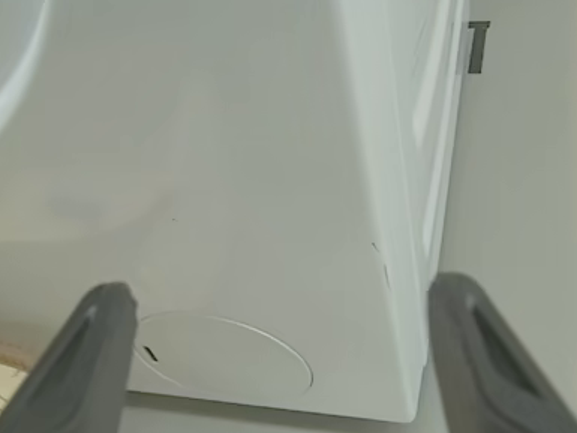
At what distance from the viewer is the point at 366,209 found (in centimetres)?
28.3

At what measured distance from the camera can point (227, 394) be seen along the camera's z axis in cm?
45.1

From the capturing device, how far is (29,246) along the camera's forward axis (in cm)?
36.7

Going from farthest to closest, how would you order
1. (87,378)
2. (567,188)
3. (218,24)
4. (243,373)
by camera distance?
(567,188) → (243,373) → (218,24) → (87,378)

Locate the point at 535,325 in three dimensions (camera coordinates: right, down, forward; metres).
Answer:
(0.161, 0.071, 0.483)

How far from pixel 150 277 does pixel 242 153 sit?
0.378 ft

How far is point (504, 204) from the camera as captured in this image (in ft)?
1.808

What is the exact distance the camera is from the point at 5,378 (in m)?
0.389

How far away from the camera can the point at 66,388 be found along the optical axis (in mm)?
85

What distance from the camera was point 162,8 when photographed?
0.231m

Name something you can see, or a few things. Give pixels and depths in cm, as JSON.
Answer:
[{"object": "washing machine", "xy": [227, 41], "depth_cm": 23.5}]

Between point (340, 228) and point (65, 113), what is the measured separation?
0.382ft

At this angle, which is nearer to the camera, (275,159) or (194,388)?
(275,159)

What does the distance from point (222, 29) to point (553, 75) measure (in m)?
0.467

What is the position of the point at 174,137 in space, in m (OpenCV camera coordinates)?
(-0.043, -0.030, 0.277)

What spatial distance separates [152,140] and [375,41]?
9.2cm

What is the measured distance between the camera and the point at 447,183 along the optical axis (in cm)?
56.8

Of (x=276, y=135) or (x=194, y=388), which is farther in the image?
(x=194, y=388)
